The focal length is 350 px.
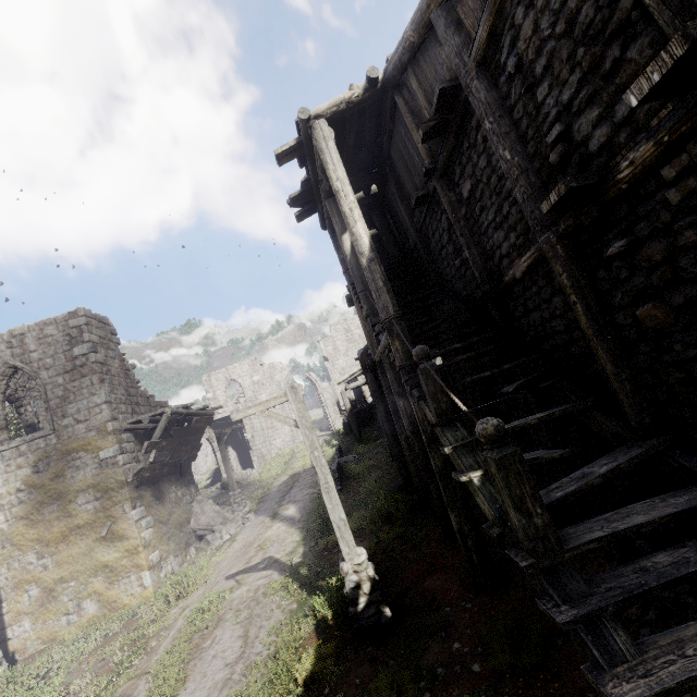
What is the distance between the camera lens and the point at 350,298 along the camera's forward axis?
1345 centimetres

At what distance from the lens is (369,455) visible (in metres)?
21.4

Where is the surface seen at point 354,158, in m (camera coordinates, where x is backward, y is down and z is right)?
(-10.43, -5.69, 0.18)

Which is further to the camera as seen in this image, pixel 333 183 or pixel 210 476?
pixel 210 476

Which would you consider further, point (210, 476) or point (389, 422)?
point (210, 476)

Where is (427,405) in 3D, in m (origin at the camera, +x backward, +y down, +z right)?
(-5.88, 0.97, 1.33)

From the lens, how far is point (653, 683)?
2.44 meters

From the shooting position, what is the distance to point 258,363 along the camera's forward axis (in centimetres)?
3959

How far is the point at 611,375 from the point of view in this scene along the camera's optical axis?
14.1 feet

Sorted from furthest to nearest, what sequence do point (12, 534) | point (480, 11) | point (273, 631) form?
point (12, 534) → point (273, 631) → point (480, 11)

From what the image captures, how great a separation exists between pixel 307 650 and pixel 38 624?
11.7 metres

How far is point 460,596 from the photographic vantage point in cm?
643

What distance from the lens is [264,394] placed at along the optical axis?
3731 centimetres

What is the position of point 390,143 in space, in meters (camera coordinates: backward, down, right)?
(-9.73, -5.73, 1.17)

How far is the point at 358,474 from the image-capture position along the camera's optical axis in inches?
695

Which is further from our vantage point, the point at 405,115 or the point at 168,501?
the point at 168,501

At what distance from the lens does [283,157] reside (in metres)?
8.93

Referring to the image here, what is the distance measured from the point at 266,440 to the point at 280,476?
457 inches

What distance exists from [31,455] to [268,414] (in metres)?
11.9

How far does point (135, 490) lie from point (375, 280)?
12558mm

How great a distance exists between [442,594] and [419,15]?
10.4 metres

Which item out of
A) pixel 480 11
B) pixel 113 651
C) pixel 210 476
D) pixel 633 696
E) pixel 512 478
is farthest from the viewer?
pixel 210 476

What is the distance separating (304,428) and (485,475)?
3.82 metres
